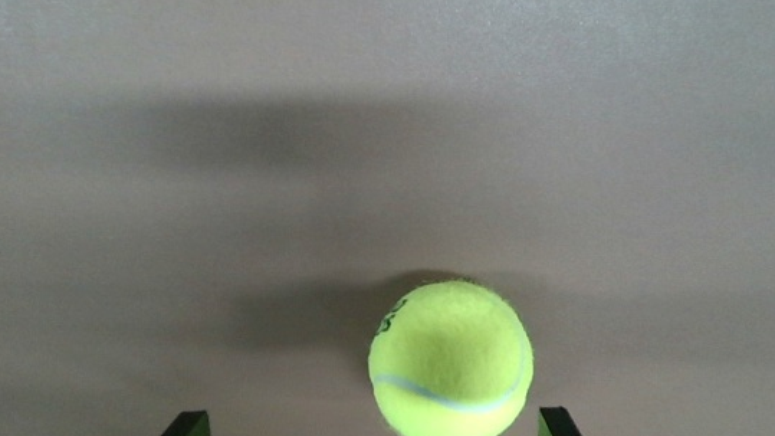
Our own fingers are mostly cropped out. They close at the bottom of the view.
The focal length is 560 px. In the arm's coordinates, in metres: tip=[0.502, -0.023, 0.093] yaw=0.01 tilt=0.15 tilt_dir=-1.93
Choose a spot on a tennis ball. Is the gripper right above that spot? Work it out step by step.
Tennis ball: at (450, 364)
Spot straight below the gripper: (390, 332)
Offset right in the image: about 0.023 m
Offset up in the image: about -0.006 m
Image right, in the arm's axes = (cos(yaw), sin(yaw)) = (cos(0.01), sin(0.01)) = (1.000, 0.010)
Image up, in the arm's axes = (-sin(yaw), cos(yaw)) = (-0.010, 1.000)
Move = offset right * image right + offset up * image up = 0.023 * (1.000, 0.010) + (-0.006) * (-0.010, 1.000) = (0.023, -0.006) m
Goal = tip + move = (0.502, -0.023) + (0.023, -0.006) = (0.525, -0.029) m
Distance to move = sqrt(0.023^2 + (-0.006)^2) = 0.024 m
Lined up (within 0.02 m)? 0.024 >= 0.02, so no
